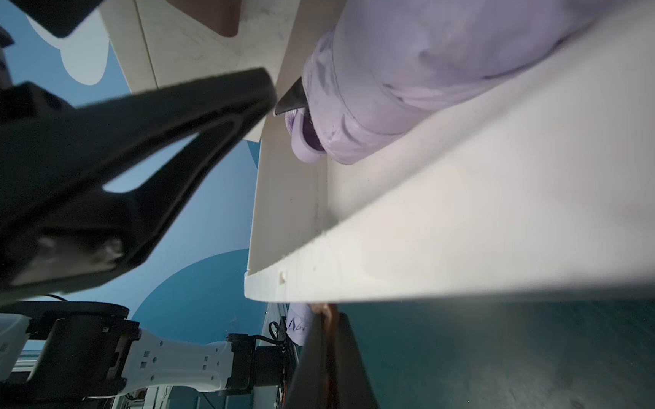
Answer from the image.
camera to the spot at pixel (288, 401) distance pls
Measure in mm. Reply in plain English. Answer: From the lens, the spot at pixel (288, 401) is about 61 millimeters away.
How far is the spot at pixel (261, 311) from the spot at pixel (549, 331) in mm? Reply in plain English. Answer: Between the spot at pixel (261, 311) and the spot at pixel (549, 331), the distance is 835 millimeters.
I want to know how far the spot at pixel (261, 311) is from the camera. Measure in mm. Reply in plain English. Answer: The distance between the lens and the spot at pixel (261, 311) is 856 millimeters.
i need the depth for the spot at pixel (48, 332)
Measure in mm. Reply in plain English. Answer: The range from the camera to the spot at pixel (48, 332) is 251 millimeters.
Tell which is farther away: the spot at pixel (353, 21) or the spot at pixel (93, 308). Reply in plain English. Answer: Of the spot at pixel (353, 21) and the spot at pixel (93, 308), the one with the larger depth is the spot at pixel (93, 308).
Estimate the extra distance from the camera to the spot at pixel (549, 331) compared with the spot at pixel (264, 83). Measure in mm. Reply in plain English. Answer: Relative to the spot at pixel (264, 83), the spot at pixel (549, 331) is further back by 59 millimeters.
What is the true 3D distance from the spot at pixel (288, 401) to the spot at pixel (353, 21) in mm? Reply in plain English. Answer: As the crow flies, the spot at pixel (288, 401) to the spot at pixel (353, 21) is 109 millimeters.
